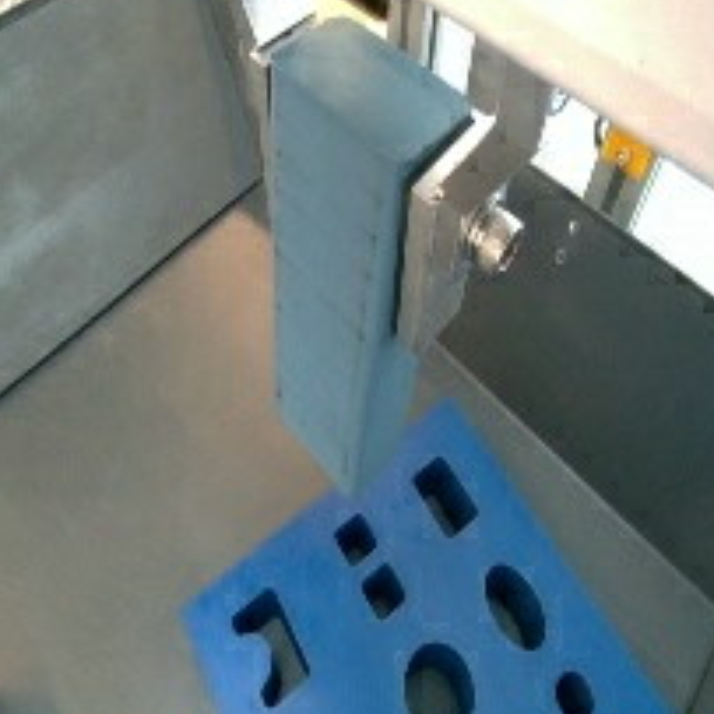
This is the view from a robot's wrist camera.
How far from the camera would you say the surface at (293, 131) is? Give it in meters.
0.124
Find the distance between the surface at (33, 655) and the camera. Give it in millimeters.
381
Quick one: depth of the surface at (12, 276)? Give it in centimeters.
47.6
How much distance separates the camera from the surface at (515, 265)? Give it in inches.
16.9
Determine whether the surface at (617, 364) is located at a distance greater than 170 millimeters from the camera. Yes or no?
Yes.
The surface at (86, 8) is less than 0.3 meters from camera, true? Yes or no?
No.
